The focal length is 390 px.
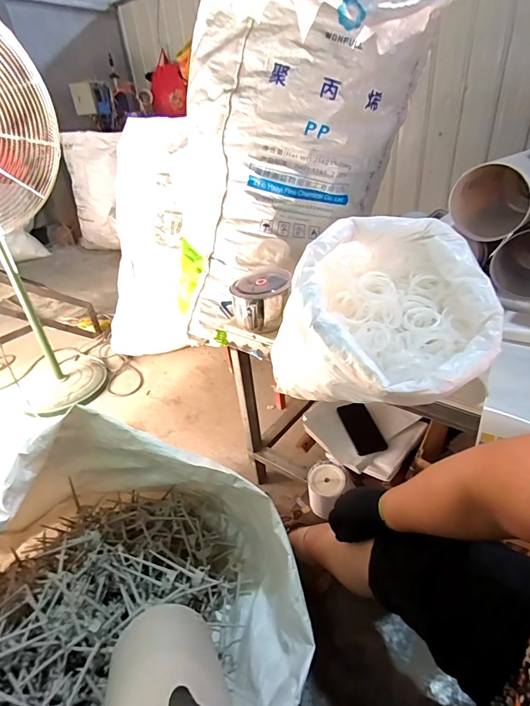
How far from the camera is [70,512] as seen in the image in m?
1.01

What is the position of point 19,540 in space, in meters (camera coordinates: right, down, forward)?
(-0.619, 0.473, 0.970)

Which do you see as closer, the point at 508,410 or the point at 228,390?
the point at 508,410

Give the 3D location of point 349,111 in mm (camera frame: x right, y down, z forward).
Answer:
(222, -635, 1011)

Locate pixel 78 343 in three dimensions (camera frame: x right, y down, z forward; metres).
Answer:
(-1.045, -0.052, 2.165)

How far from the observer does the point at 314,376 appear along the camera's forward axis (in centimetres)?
72.6

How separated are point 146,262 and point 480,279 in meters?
1.44

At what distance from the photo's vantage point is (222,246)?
1213mm

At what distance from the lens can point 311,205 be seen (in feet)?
3.76

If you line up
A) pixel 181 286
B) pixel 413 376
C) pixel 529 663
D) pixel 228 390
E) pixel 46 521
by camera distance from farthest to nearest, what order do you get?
pixel 228 390 > pixel 181 286 > pixel 46 521 > pixel 413 376 > pixel 529 663

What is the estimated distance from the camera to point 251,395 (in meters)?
1.11

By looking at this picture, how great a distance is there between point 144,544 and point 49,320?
158.3 cm

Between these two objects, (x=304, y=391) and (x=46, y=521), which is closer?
(x=304, y=391)

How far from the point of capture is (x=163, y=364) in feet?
6.42

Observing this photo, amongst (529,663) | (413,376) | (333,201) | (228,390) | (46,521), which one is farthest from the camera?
(228,390)

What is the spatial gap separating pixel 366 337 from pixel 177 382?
4.130 ft

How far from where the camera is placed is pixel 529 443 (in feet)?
1.09

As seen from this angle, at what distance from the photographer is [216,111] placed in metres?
1.06

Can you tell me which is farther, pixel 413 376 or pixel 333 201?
pixel 333 201

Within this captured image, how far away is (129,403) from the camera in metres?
1.71

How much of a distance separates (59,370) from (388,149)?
1.63 meters

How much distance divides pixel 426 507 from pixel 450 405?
306mm

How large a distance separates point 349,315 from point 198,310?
632mm
